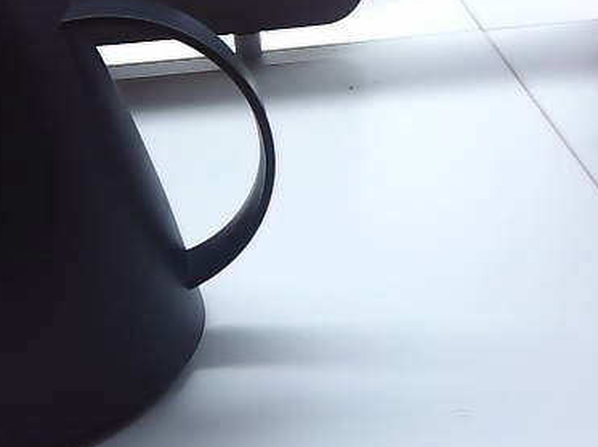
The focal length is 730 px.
the spot at pixel column 130, row 401 depth (centimeters) = 29
the spot at pixel column 313, row 234 depth (centimeters) = 39
the spot at pixel column 206, row 393 depth (centimeters) = 30
